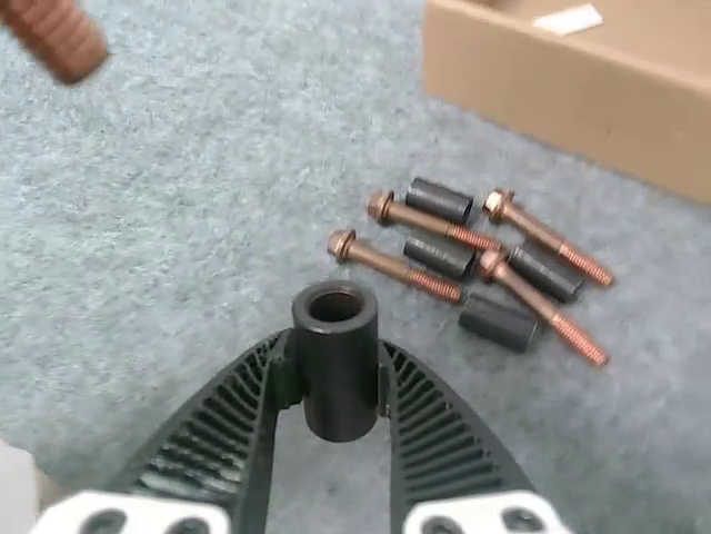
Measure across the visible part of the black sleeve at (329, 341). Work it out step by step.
Physical size ≈ 4.2 cm
Opposite edges: (329, 280), (329, 441)
Apparent size = 441 - 280 = 161 px
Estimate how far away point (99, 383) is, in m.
0.254
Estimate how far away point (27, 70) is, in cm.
38.4
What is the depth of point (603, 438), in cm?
22.2
